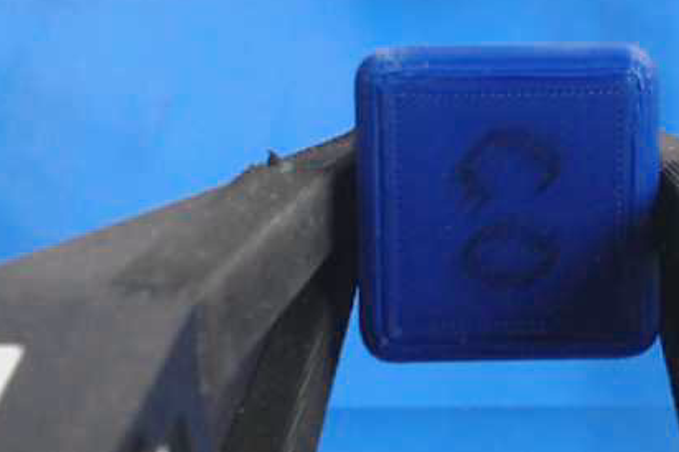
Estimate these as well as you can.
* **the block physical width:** 3.8 centimeters
